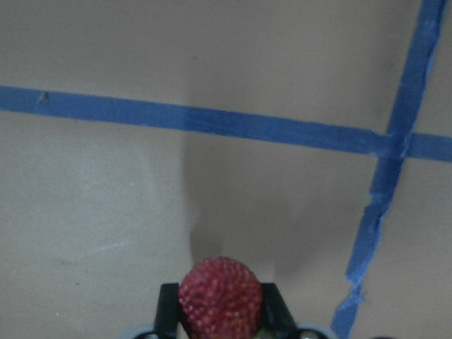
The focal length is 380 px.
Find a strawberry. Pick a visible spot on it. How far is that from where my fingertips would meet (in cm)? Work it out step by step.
Where the fingertips would meet: pixel (218, 307), depth ≈ 16.0 cm
Strawberry: pixel (219, 294), depth ≈ 13.6 cm
Ahead = object depth - fingertip depth = 13.6 - 16.0 = -2.4 cm
Right of the fingertips ≈ -0.1 cm
Down from the fingertips ≈ -1.4 cm
Distance = √(ahead² + right² + down²) = √((-2.4)² + (-0.1)² + (-1.4)²) = 2.8 cm
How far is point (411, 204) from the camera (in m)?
0.153
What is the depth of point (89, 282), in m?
0.175
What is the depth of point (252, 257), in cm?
16.5
